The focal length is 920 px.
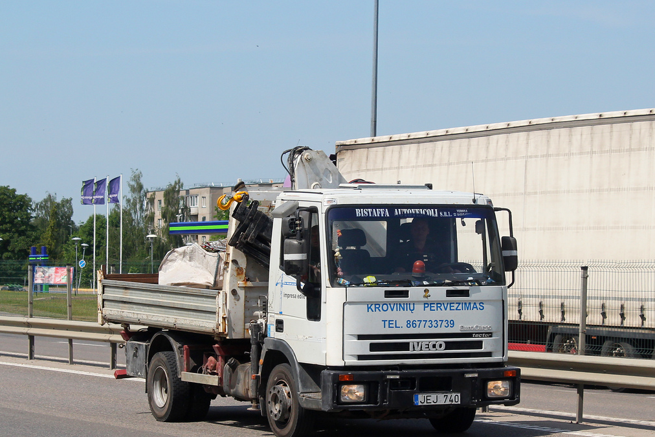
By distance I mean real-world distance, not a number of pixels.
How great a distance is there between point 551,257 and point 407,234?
853cm

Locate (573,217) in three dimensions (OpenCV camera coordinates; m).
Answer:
(4.26, -0.01, 15.97)

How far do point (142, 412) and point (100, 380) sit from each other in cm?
378

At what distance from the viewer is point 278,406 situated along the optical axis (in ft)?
28.7

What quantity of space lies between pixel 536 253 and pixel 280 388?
29.5 ft

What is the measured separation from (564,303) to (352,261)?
28.5 ft

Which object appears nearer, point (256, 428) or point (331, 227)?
point (331, 227)

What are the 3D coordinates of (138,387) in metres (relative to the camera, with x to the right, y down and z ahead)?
(-2.90, 2.59, 14.10)

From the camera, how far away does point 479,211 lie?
8675 millimetres

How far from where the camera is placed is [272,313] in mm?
8993

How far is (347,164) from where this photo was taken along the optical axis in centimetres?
1966

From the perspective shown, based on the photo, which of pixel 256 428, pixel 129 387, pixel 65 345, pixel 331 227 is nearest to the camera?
pixel 331 227

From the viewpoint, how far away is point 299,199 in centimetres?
868

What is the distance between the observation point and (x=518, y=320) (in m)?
16.6

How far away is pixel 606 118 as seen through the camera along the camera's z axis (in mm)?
15549

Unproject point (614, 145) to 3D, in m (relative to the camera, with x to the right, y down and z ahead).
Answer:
(4.79, -1.22, 15.42)

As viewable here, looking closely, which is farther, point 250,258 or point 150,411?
point 150,411

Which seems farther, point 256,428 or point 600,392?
point 600,392

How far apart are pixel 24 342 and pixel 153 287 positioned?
16.8 meters

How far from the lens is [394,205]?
333 inches

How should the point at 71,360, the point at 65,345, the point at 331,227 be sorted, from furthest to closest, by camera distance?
the point at 65,345, the point at 71,360, the point at 331,227

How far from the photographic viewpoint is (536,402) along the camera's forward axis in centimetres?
1295

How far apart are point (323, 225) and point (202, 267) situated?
2597 millimetres
